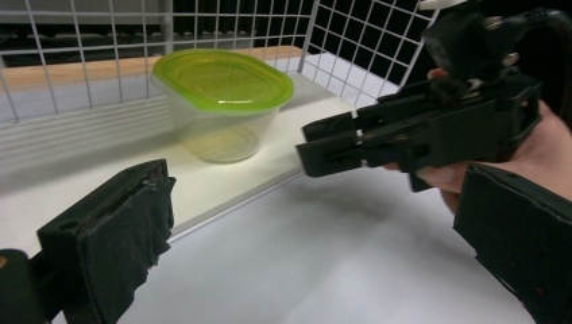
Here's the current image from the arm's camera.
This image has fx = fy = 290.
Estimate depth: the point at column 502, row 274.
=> about 7.6 centimetres
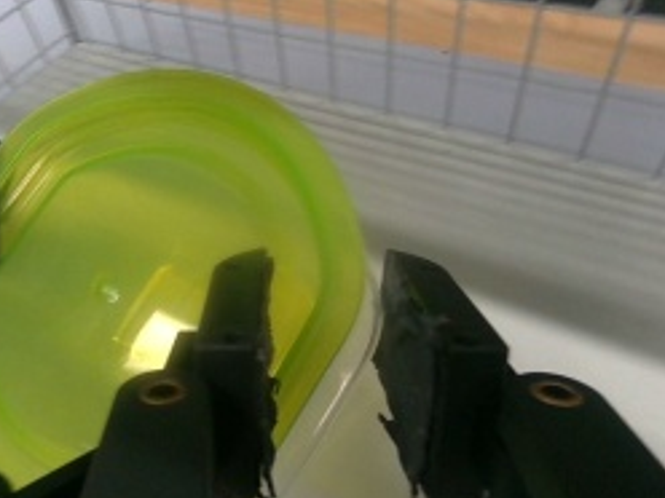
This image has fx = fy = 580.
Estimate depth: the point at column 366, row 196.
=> about 21.9 centimetres
